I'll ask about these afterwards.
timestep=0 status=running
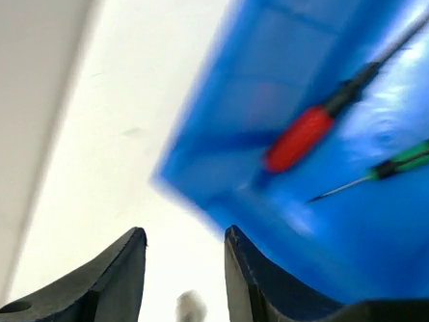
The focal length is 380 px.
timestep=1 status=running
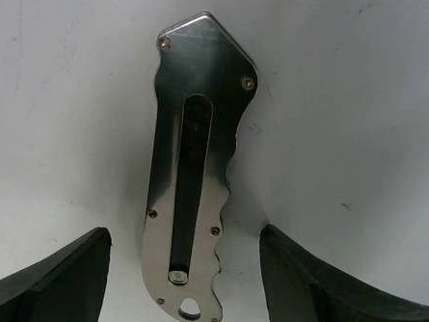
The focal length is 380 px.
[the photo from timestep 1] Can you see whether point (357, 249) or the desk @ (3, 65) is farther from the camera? point (357, 249)
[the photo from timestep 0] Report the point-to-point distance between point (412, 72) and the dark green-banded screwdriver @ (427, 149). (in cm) 4.9
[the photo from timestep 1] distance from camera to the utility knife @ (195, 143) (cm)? 12.5
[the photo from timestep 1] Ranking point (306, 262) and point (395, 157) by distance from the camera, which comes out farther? point (395, 157)
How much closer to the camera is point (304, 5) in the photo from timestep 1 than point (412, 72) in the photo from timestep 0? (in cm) 14.4
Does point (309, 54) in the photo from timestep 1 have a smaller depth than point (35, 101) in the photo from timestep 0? yes
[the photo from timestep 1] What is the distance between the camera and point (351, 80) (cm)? 10.9
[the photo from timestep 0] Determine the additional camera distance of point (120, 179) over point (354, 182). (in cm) 14.7
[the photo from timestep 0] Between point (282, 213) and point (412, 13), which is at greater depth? point (282, 213)
